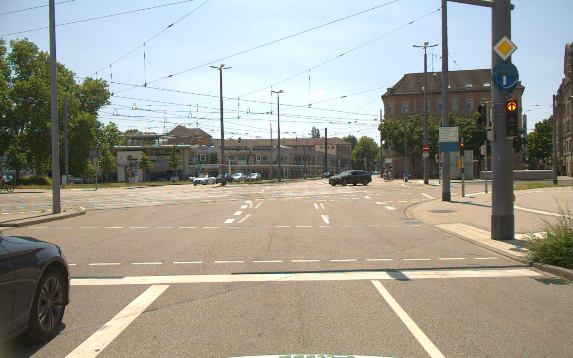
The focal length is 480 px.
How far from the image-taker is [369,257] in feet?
29.4

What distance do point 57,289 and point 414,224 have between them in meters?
12.3

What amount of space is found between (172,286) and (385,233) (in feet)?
24.9

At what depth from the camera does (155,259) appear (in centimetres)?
881

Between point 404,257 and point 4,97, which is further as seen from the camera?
point 4,97

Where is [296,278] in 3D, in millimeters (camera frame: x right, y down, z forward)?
(78, 1451, 7163)

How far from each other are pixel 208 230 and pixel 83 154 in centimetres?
6720

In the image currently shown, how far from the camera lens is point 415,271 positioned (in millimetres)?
7739

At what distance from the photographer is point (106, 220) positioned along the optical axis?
16089 mm

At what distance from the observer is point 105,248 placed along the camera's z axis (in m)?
9.99

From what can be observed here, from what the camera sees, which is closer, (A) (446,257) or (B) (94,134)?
(A) (446,257)

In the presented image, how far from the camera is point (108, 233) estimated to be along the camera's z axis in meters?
12.6

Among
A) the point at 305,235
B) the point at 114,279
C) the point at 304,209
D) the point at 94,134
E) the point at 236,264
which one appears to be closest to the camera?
the point at 114,279

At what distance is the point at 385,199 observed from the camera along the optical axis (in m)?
27.4

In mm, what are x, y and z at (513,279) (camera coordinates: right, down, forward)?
(3327, 1482, 7202)

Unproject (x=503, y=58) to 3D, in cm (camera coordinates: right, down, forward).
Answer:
(500, -265, 1133)

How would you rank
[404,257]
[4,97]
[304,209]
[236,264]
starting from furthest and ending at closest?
[4,97]
[304,209]
[404,257]
[236,264]

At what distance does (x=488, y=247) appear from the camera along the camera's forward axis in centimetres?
1052

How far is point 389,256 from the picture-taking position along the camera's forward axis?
30.2 feet

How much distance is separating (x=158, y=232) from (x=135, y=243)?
7.03ft

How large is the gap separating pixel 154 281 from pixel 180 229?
22.4 ft

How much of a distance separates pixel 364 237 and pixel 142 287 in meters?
6.65

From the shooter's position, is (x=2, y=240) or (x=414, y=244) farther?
(x=414, y=244)
